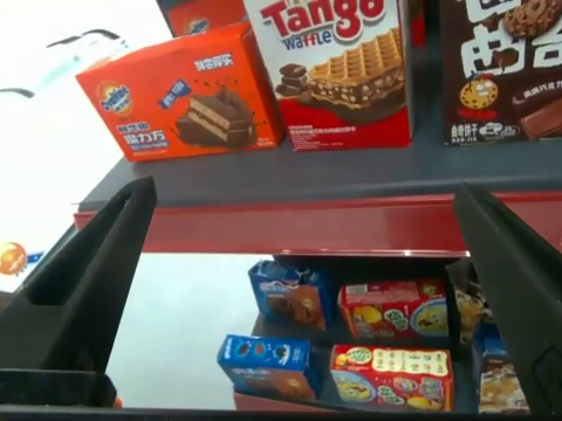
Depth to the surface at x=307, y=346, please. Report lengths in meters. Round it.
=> 0.52 meters.
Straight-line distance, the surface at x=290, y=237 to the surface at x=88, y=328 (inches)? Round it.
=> Roughly 8 inches in a straight line.
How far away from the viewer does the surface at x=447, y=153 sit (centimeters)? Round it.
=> It's 27 centimeters away.
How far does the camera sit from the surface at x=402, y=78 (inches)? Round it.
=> Depth: 10 inches.
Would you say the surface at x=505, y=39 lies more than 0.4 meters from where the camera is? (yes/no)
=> No.
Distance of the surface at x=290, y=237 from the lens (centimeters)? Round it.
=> Its depth is about 29 centimeters.
